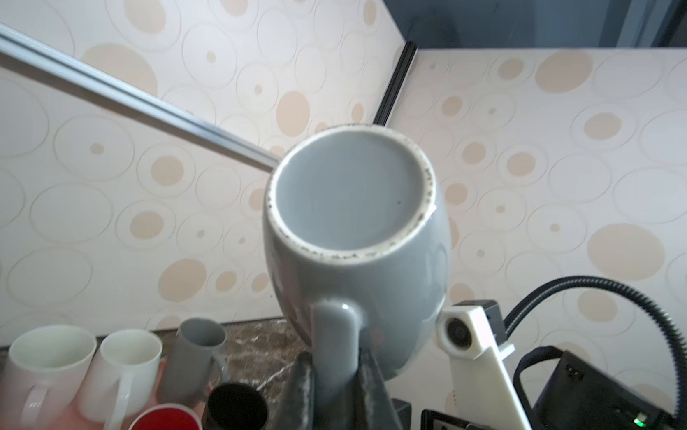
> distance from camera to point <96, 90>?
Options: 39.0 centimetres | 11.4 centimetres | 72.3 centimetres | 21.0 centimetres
39.0 centimetres
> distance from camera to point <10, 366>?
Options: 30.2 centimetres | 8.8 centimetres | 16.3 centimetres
30.2 centimetres
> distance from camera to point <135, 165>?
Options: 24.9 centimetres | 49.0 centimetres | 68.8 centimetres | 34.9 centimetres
49.0 centimetres
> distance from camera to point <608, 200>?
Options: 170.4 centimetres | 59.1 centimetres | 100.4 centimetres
59.1 centimetres
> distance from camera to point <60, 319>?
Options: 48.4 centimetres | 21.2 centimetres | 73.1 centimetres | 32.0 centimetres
48.4 centimetres
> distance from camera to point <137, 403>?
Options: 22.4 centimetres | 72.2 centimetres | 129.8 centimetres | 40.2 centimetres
40.2 centimetres
